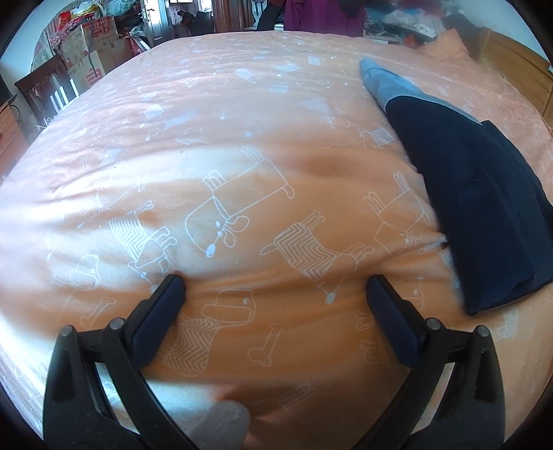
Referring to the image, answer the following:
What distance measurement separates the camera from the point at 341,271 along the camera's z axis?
0.103m

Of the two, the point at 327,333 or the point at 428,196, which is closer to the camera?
the point at 327,333

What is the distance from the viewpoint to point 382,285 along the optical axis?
0.289 ft

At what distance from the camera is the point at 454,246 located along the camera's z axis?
9.9 cm

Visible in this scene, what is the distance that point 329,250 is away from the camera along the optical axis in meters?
0.107

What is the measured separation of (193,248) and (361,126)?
0.177 meters

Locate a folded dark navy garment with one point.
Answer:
(477,204)

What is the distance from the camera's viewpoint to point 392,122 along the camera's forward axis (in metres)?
0.179

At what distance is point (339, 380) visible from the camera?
74mm

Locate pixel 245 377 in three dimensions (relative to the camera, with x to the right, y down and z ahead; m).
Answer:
(-0.012, 0.069, 0.075)

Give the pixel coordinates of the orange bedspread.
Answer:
(242, 138)

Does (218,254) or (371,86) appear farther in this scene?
(371,86)

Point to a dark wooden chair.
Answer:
[45, 90]

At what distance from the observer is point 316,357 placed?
0.082 meters

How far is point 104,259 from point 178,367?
8.0 cm

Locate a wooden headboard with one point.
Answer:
[512, 66]

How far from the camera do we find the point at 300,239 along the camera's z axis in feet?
0.364

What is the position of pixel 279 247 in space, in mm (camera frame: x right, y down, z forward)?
(3, 13, 109)

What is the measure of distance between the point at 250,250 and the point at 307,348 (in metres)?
0.057

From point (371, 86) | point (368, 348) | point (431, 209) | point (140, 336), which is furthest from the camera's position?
point (371, 86)

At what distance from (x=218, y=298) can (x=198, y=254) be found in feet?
0.082
